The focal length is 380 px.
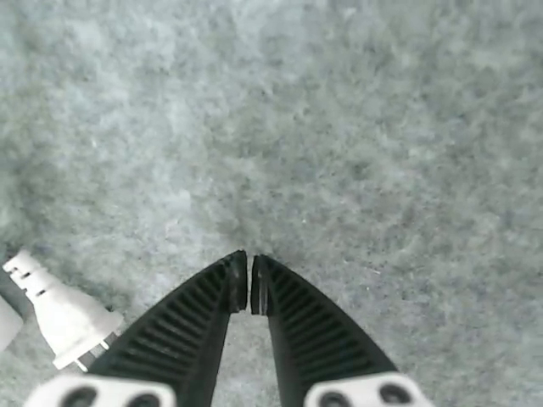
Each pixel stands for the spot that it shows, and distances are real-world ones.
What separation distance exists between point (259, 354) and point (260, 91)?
0.090m

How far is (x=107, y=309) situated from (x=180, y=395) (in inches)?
2.76

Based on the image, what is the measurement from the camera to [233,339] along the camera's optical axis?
0.442 ft

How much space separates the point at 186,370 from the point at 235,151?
6.0cm

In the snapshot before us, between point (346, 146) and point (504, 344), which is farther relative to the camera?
point (504, 344)

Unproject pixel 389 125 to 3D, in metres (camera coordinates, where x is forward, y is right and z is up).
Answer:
(0.109, 0.031, 0.022)

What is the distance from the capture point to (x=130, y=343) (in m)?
0.086

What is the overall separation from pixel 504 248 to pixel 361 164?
0.054 metres

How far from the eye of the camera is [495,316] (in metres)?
0.129

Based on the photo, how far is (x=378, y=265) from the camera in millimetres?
124

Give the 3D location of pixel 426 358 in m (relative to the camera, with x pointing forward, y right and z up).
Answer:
(0.135, 0.052, -0.054)

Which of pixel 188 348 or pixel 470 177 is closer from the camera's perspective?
pixel 188 348

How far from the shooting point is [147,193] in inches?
4.63

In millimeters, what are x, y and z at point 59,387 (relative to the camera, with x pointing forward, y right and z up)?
(71, -41, -34)

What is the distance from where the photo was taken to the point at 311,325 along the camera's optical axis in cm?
9.4

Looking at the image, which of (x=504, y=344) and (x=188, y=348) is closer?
(x=188, y=348)

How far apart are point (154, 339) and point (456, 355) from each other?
0.105 metres

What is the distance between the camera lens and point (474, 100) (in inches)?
4.18

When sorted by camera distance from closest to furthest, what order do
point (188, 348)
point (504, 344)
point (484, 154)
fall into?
1. point (188, 348)
2. point (484, 154)
3. point (504, 344)

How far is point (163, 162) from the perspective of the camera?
0.375 feet

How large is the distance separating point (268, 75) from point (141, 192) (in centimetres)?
5.2

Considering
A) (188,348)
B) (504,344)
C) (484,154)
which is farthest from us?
(504,344)

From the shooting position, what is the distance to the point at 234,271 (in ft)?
0.361
